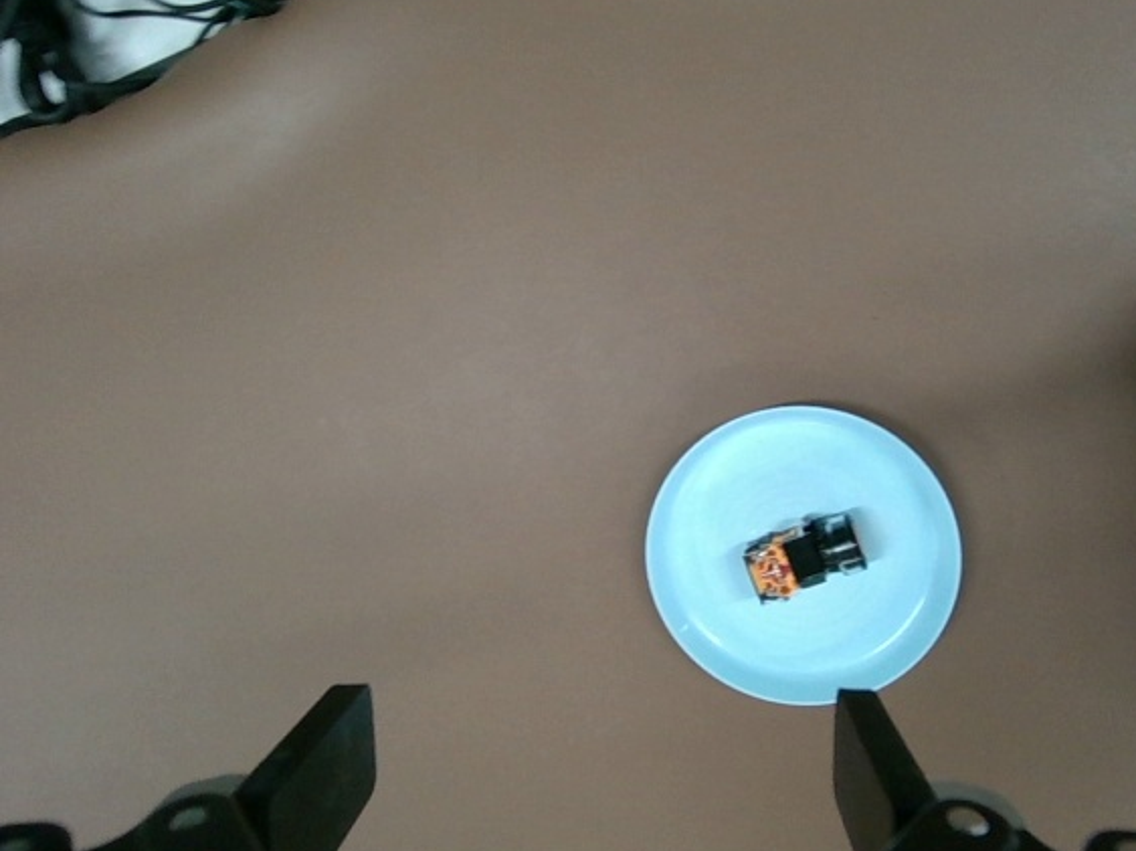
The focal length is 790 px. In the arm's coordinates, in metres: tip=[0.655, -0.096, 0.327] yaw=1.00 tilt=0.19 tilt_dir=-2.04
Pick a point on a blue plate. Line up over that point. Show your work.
Blue plate: pixel (779, 465)
Spot straight below the gripper: (733, 480)
Error right in the picture ≈ 0.028 m
Error up in the picture ≈ 0.008 m
Picture right, in the arm's axes = (cos(yaw), sin(yaw)) = (cos(1.00), sin(1.00)) = (0.540, 0.841)
Picture up, in the arm's axes = (-sin(yaw), cos(yaw)) = (-0.841, 0.540)
Move = error right × picture right + error up × picture up = 0.028 × (0.540, 0.841) + 0.008 × (-0.841, 0.540) = (0.008, 0.028) m
New position = tip + move = (0.655, -0.096) + (0.008, 0.028) = (0.663, -0.068) m
Length of the move = √(0.008² + 0.028²) = 0.029 m
Already lined up (within 0.02 m)? 0.029 ≥ 0.02, so no
